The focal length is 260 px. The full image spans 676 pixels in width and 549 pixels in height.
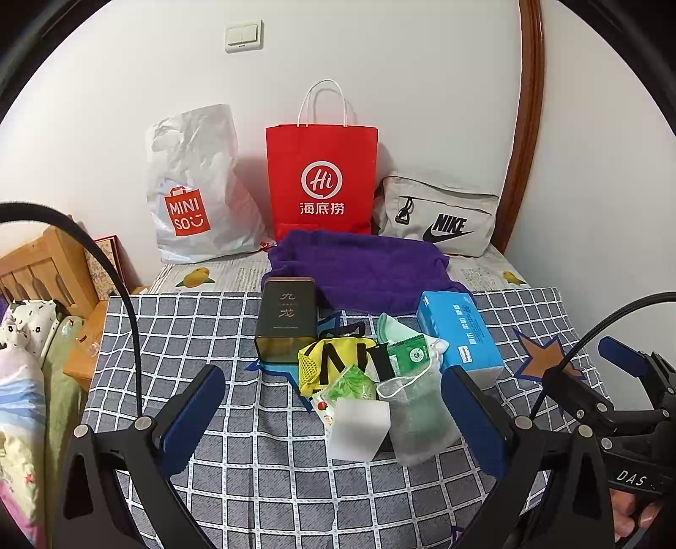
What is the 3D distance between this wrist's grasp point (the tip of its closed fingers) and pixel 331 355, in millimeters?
188

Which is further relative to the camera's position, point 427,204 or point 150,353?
point 427,204

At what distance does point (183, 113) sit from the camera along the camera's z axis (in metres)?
0.304

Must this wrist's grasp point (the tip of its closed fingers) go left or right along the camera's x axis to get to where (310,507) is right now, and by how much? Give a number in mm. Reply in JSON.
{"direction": "left", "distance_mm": 24}

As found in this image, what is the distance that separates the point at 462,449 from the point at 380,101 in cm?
71.4

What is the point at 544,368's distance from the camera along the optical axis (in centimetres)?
32.7

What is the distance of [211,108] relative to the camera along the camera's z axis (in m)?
0.332

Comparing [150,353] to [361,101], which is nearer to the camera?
[150,353]

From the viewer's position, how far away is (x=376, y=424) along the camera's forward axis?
0.660ft

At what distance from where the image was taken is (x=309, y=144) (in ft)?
1.502

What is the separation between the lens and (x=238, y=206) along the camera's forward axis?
47.8cm

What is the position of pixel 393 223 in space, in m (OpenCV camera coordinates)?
(0.139, -0.158, 0.574)

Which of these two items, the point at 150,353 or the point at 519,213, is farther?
the point at 519,213

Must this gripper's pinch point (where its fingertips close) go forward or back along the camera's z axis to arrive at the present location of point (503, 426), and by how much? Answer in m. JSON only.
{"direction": "back", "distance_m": 0.070}

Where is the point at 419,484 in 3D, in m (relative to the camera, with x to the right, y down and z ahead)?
(0.096, 0.215, 0.220)

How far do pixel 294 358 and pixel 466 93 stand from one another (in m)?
0.772

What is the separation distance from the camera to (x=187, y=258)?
0.512 m

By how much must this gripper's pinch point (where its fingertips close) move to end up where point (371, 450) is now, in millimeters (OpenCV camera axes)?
(39, 125, 94)

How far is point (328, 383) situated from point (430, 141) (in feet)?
2.119

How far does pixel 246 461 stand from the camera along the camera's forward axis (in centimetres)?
23.1

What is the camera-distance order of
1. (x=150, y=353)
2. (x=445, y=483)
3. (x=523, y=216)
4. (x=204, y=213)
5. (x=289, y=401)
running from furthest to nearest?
1. (x=523, y=216)
2. (x=204, y=213)
3. (x=150, y=353)
4. (x=289, y=401)
5. (x=445, y=483)

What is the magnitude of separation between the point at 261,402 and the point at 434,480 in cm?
23.2

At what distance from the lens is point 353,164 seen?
1.596 ft

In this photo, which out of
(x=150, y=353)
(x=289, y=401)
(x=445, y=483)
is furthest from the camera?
(x=150, y=353)

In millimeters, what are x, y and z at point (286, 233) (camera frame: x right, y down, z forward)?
(-111, -136, 590)

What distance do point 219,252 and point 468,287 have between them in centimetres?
54.4

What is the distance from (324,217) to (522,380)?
508 millimetres
